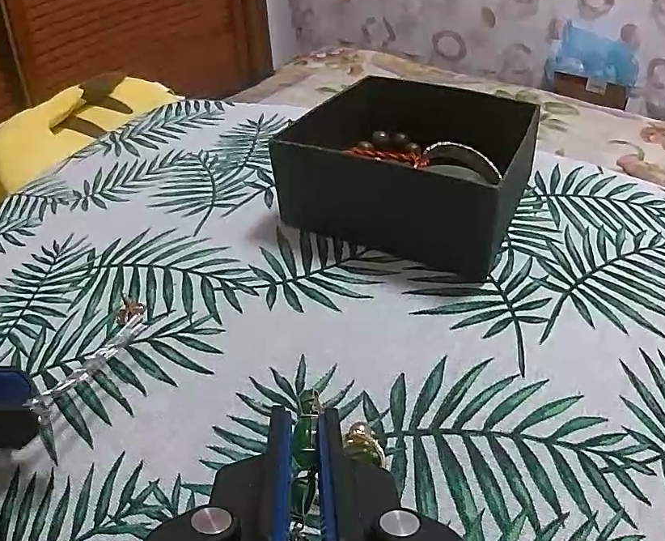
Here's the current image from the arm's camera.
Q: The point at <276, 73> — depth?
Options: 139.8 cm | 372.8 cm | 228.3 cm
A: 139.8 cm
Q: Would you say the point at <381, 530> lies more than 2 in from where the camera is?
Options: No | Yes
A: Yes
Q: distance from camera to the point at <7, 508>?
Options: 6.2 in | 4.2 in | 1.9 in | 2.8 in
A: 6.2 in
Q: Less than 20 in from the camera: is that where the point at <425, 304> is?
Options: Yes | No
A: Yes
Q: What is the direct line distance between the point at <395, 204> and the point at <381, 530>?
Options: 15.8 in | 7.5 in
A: 7.5 in
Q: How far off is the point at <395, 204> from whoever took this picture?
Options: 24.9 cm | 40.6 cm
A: 24.9 cm
